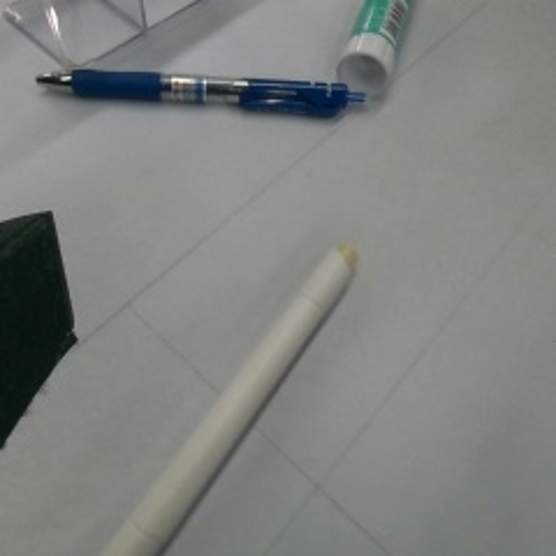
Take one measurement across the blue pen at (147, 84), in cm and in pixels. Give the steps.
True span ≈ 13.7 cm
Endpoints: (40, 75), (347, 102)
Span in the image = sqrt((347 - 40)^2 + (102 - 75)^2) = 308 px
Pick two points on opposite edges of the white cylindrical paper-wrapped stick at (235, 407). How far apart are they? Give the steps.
True span ≈ 1.4 cm
Endpoints: (220, 396), (253, 421)
Span in the image = sqrt((253 - 220)^2 + (421 - 396)^2) = 41 px
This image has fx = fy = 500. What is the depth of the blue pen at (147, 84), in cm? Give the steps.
Distance from the camera = focal length * true span / span in the image = 500 * 13.7 / 308 = 22.2 cm
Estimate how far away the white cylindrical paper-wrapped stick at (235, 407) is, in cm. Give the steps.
Distance from the camera = focal length * true span / span in the image = 500 * 1.4 / 41 = 17.1 cm
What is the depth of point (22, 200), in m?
0.199
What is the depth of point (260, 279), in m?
0.195
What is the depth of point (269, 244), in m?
0.203
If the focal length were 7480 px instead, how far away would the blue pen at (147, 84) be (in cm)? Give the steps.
Distance from the camera = focal length * true span / span in the image = 7480 * 13.7 / 308 = 332.7 cm
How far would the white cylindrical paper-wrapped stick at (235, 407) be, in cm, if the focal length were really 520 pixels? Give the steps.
Distance from the camera = focal length * true span / span in the image = 520 * 1.4 / 41 = 17.8 cm
